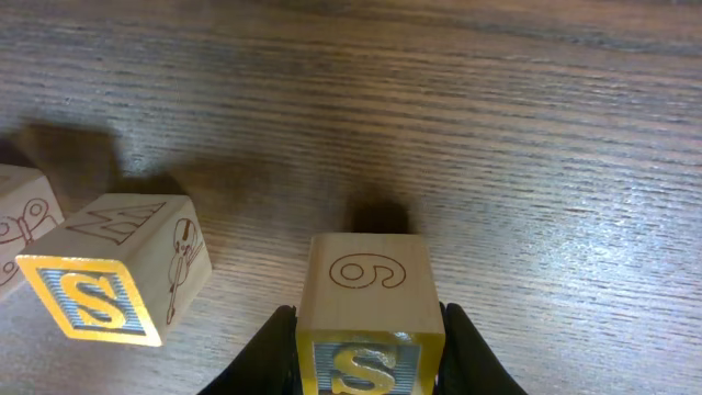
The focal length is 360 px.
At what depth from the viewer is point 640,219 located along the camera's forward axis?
0.303 ft

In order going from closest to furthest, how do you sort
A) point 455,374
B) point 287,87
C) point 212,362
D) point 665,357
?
point 455,374 < point 287,87 < point 665,357 < point 212,362

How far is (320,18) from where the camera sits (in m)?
0.08

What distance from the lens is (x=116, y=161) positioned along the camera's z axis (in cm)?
10.5

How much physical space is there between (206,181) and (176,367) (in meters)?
0.10

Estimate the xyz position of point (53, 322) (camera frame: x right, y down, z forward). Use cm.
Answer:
(-12.6, 5.4, 15.0)

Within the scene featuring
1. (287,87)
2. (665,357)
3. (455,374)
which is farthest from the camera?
(665,357)

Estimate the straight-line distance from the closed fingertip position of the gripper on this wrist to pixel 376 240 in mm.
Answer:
24

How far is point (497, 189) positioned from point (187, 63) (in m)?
0.09

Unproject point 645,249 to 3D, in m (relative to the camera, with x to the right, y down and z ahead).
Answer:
(0.081, 0.015, 0.096)

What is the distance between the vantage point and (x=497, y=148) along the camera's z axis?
8.8 cm

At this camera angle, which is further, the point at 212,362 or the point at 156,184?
the point at 212,362

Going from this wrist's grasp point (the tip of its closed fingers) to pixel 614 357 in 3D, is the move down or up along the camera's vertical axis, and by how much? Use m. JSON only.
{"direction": "down", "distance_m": 0.019}

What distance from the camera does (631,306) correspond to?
0.348ft

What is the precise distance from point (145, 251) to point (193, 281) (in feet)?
0.08

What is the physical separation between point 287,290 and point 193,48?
0.258 feet

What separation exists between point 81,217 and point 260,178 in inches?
1.98

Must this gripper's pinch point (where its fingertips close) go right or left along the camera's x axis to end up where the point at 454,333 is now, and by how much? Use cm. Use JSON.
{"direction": "right", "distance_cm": 2.2}

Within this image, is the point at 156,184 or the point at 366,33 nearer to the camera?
the point at 366,33

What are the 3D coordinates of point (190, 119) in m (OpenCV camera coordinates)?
(-0.042, -0.021, 0.095)

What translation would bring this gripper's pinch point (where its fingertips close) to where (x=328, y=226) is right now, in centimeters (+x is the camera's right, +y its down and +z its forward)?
(-0.6, -2.6, 1.2)

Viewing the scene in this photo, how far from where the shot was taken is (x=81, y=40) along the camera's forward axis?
0.290ft

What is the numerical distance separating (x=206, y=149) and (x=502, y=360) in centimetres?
12.0

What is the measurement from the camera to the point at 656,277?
100mm

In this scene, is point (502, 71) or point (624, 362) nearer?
point (502, 71)

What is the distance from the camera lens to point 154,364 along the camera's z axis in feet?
0.51

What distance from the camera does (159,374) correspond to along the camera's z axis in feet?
0.52
